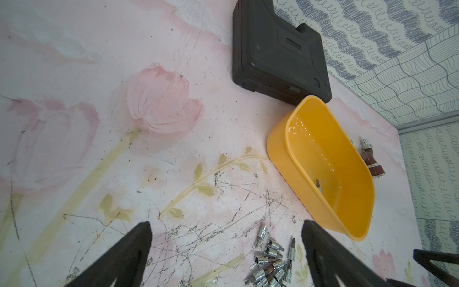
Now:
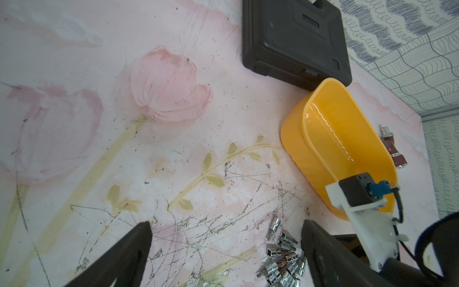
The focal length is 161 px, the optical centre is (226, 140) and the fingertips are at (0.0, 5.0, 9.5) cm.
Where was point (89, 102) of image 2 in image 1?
[86, 115]
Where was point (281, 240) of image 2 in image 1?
[269, 247]
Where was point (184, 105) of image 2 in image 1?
[177, 118]
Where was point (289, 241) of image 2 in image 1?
[276, 249]
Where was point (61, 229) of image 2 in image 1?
[52, 238]
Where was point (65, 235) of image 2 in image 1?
[56, 244]
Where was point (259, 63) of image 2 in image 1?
[248, 81]
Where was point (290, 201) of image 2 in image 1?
[277, 210]
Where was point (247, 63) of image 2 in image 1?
[236, 80]
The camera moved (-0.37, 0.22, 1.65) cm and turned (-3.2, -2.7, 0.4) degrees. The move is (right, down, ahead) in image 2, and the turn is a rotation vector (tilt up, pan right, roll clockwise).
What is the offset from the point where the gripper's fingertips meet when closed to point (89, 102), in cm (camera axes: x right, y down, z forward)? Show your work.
Match in image 1: (86, 115)
Lens distortion: small
With the camera's turn undone = (86, 115) rotated by (3.2, 2.7, -0.4) degrees = (97, 108)
Parallax in x = 97 - 89 = 8 px, too small to triangulate
Depth: about 18.6 cm
Right of the camera: about -15.8 cm
Down from the camera: about -4.0 cm
From the fingertips = (right, down, depth) - fingertips = (-15.8, -4.0, 18.6) - (0.0, 5.0, 9.5) = (-15.8, -9.0, 9.1) cm
Between the fingers? no
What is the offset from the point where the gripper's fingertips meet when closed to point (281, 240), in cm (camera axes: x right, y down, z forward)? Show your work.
Match in image 1: (269, 247)
Lens distortion: small
With the camera's turn undone = (269, 247) rotated by (3.2, 2.7, -0.4) degrees = (276, 236)
Parallax in x = 276 - 281 = -5 px, too small to triangulate
Depth: about 24.8 cm
Right of the camera: about 8.5 cm
Down from the camera: about 14.4 cm
From the fingertips = (right, down, depth) - fingertips = (8.5, 14.4, 24.8) - (0.0, 5.0, 9.5) = (8.5, 9.4, 15.3) cm
Between the fingers? no
